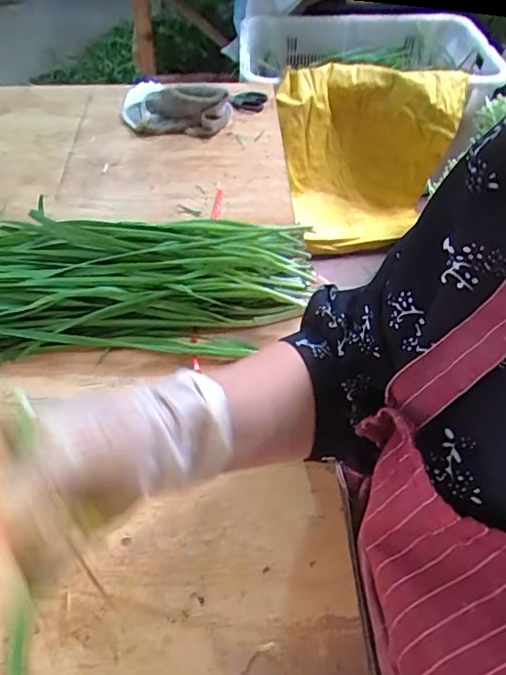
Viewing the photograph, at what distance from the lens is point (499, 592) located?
0.212 m

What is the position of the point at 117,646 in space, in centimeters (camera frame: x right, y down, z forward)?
(-8.9, 20.4, 34.3)

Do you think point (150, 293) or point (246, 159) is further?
point (246, 159)

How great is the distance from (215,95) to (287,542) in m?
0.665

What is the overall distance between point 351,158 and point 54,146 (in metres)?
0.980

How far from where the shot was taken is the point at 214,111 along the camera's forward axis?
804 mm

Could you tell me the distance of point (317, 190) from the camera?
4.938ft

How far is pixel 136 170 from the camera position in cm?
73.0

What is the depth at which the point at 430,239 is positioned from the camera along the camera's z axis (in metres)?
0.258

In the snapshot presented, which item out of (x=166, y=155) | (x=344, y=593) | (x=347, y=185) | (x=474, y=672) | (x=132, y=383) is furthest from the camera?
(x=347, y=185)

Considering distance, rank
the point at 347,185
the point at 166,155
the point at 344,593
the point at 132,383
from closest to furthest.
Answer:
the point at 344,593, the point at 132,383, the point at 166,155, the point at 347,185

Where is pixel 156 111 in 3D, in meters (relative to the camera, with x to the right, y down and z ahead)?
(-0.159, -0.371, 0.852)

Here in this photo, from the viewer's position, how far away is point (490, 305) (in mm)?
223

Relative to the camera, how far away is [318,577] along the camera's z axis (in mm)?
372

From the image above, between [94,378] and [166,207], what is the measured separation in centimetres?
28.6

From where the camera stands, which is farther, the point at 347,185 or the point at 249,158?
the point at 347,185

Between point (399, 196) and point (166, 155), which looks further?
point (399, 196)

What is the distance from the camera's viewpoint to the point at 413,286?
0.266 metres

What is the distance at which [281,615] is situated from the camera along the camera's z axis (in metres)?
0.355

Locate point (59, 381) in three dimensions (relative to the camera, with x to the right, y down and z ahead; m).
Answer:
(-0.179, 0.041, 0.481)

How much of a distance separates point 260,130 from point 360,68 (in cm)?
75.6

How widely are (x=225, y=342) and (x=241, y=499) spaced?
16.2 centimetres

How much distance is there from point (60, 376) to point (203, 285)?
0.160m
